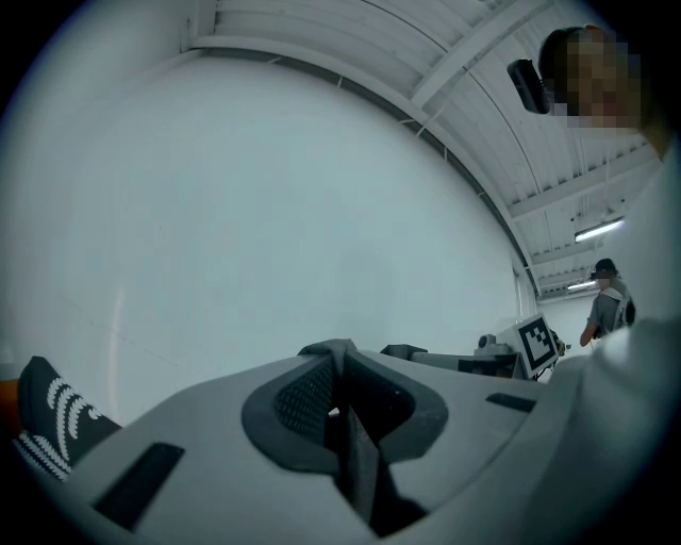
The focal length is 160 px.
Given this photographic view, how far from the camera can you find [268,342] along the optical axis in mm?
376

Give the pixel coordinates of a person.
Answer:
[608, 309]

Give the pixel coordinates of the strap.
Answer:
(358,467)

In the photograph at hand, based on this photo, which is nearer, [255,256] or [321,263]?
[255,256]

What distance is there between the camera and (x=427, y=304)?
648mm

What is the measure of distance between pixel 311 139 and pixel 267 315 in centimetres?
72.8

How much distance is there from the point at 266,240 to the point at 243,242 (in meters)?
0.07

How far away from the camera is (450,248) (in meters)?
0.85

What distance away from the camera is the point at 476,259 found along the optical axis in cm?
98.8

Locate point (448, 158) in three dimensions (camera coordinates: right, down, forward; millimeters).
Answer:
(1070, -1128, 1212)

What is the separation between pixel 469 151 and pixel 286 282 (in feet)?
6.55

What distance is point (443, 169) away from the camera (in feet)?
3.66

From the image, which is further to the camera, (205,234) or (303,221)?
(303,221)

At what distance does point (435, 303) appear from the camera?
0.68 metres

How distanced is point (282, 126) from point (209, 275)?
0.69 m

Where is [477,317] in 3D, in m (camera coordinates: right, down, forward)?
(0.897, 0.300, 0.844)

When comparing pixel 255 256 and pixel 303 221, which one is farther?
pixel 303 221

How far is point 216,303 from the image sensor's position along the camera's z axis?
34.2cm

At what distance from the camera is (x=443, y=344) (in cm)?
64.4
